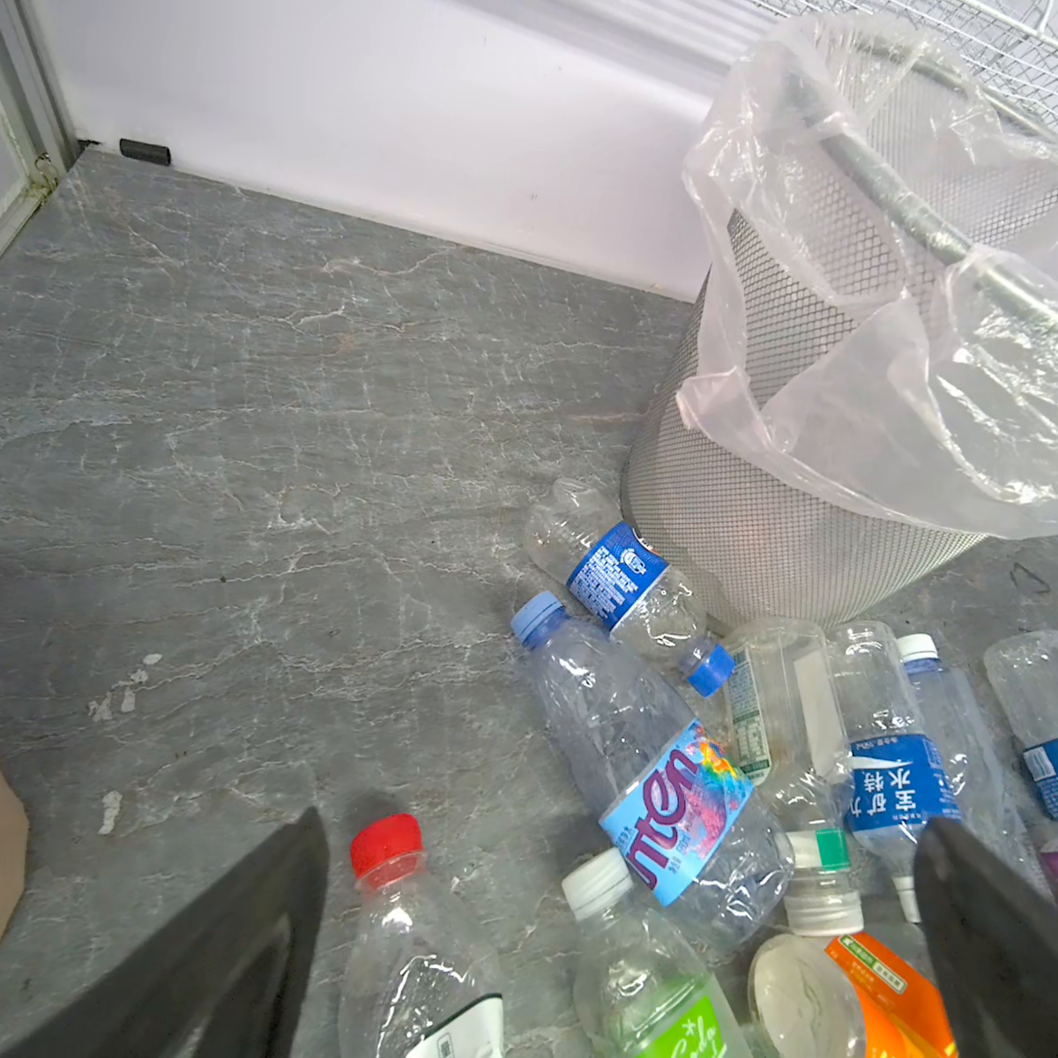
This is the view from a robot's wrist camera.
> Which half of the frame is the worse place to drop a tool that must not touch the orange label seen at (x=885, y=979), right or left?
right
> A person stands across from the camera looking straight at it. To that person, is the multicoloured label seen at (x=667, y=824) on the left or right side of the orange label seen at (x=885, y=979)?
right
